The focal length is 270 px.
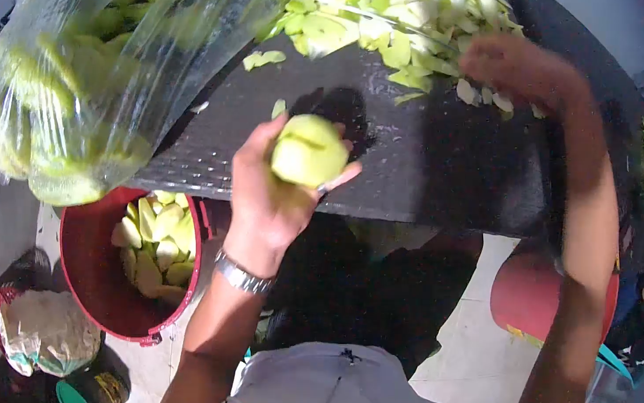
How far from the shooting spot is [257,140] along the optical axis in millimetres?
249

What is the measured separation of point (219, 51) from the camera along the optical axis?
0.288 metres

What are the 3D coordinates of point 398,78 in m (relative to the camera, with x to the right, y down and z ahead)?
(0.111, -0.171, 0.345)

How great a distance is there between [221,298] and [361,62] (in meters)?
0.354

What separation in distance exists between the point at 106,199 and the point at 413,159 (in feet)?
2.830

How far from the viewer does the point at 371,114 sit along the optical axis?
13.41 inches

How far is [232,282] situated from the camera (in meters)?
0.261

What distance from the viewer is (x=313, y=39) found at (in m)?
0.341

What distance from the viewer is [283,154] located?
240mm

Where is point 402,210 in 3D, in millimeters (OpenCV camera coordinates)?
(104, 11, 341)

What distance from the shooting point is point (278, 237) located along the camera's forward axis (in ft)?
0.842

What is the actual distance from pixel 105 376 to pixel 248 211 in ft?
4.339

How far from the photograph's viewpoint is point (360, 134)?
33.7cm

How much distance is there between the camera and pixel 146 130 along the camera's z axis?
24.9 cm

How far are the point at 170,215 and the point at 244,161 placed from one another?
1.992ft

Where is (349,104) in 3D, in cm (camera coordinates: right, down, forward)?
(3.8, -12.6, 34.1)

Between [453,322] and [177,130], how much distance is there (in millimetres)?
1191

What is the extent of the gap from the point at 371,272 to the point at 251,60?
1.195 feet
